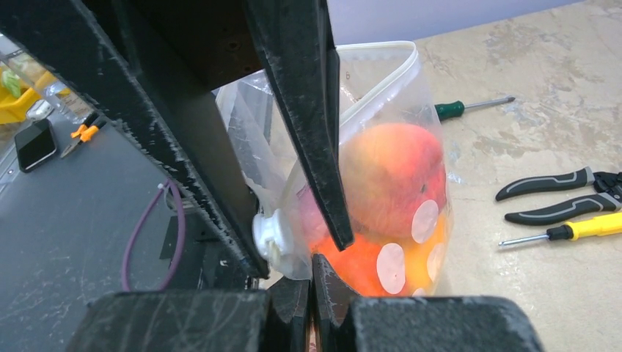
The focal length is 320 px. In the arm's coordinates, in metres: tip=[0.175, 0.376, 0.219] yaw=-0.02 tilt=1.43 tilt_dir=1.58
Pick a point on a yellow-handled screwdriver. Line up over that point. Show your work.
Yellow-handled screwdriver: at (603, 225)
Going straight down, the gripper lands at: (311, 258)
Gap right in the image ≈ 0.246 m
Gap up in the image ≈ 0.091 m
Image right, in the arm's axes = (cos(yaw), sin(yaw)) = (cos(-0.02), sin(-0.02)) = (1.000, -0.020)
Image up, in the arm's axes = (-sin(yaw), cos(yaw)) = (0.020, 1.000)
Move = gap right × image right + gap up × image up = 0.246 × (1.000, -0.020) + 0.091 × (0.020, 1.000) = (0.248, 0.086) m
New position = tip + move = (0.175, 0.376) + (0.248, 0.086) = (0.423, 0.462) m
Distance to move = √(0.248² + 0.086²) = 0.262 m
Lined up before the move (within 0.02 m)? 0.262 ≥ 0.02, so no
